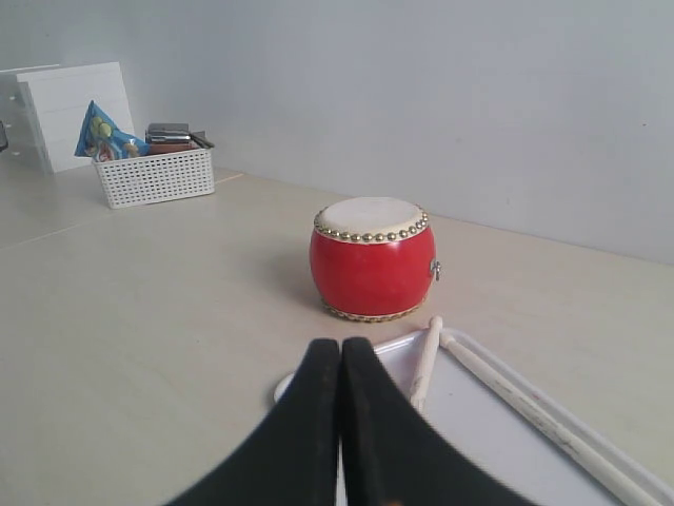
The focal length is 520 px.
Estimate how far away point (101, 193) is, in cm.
110.1
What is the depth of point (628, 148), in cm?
61.4
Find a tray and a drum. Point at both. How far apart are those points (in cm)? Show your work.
Tray: at (480, 426), depth ≈ 40.2 cm
Drum: at (375, 266), depth ≈ 51.7 cm
Offset in the image plane ≈ 13.6 cm
Depth offset = 51.7 - 40.2 = 11.5 cm
Distance = √(offset in the image plane² + depth offset²) = √(13.6² + 11.5²) = 17.8 cm
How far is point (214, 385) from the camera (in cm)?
47.6
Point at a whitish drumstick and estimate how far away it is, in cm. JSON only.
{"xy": [574, 447], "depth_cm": 37.1}
